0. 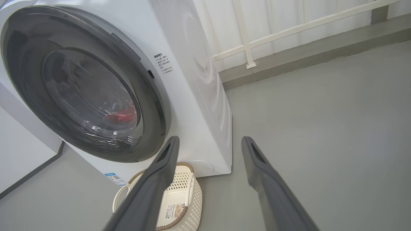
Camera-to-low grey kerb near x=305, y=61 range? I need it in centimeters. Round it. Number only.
96
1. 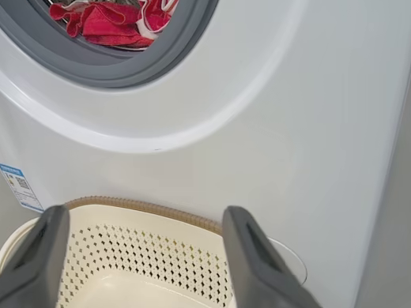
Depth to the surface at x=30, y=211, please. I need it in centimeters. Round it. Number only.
71
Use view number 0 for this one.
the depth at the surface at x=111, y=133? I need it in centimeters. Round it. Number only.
56
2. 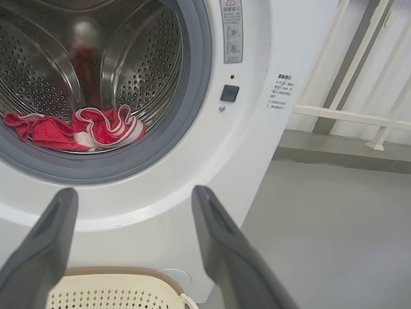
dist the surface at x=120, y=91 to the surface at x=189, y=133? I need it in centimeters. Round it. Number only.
27
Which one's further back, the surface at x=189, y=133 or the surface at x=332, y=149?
surface at x=332, y=149
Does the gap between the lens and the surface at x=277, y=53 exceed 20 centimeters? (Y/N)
Y
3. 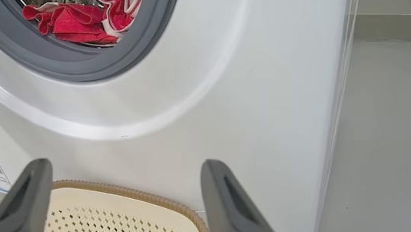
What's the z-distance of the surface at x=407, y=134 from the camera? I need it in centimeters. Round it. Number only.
76
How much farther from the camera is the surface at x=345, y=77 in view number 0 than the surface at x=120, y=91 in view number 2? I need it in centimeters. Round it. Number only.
14
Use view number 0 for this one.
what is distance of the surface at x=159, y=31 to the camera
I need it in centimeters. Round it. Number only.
32
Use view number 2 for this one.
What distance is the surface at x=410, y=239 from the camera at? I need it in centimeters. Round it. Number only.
108
